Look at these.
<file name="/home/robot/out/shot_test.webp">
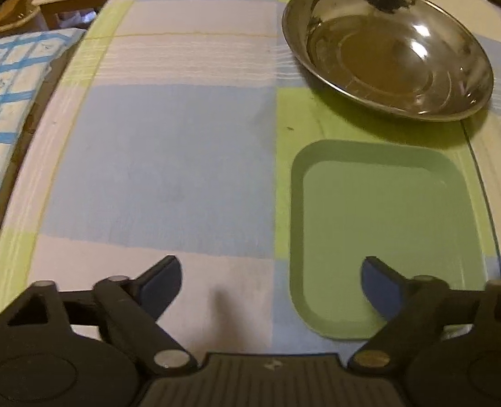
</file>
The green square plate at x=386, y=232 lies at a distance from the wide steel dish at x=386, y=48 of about 20 cm.
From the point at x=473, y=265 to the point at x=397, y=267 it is 6 cm.
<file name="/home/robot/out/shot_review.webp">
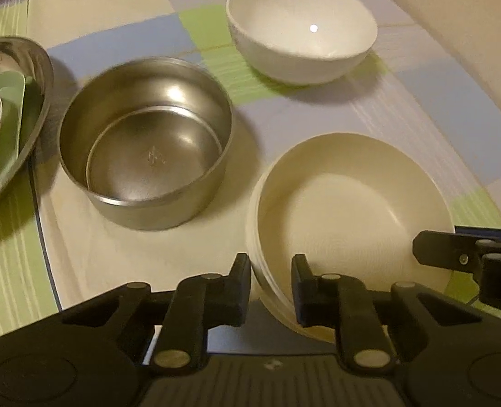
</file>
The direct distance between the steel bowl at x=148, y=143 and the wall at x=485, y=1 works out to 39 cm.
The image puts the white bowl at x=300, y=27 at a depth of 27 cm.
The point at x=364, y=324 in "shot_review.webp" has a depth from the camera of 7 cm.
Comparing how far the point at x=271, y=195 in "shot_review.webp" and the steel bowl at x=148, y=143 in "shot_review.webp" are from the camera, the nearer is the point at x=271, y=195 in "shot_review.webp".
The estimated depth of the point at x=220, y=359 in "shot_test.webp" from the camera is 6 cm.
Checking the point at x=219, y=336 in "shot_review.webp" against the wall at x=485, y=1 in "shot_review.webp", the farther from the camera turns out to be the wall at x=485, y=1 in "shot_review.webp".
